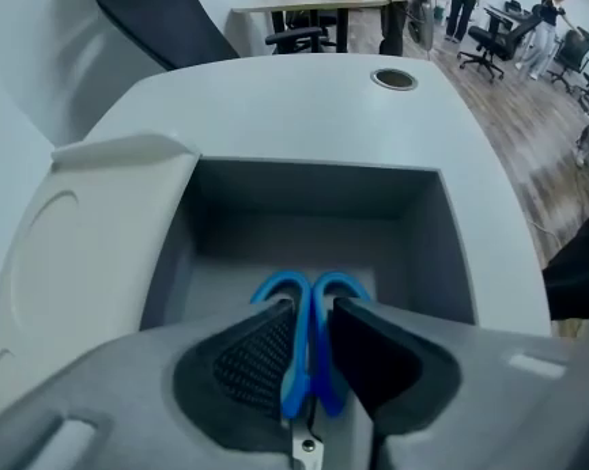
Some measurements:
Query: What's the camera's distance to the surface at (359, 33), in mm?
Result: roughly 2011 millimetres
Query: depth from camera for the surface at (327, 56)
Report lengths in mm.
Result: roughly 254 millimetres
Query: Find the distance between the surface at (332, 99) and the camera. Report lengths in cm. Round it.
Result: roughly 20 centimetres
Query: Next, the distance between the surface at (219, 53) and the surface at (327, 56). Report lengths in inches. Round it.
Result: roughly 21 inches
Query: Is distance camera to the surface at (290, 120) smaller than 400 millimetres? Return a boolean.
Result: true
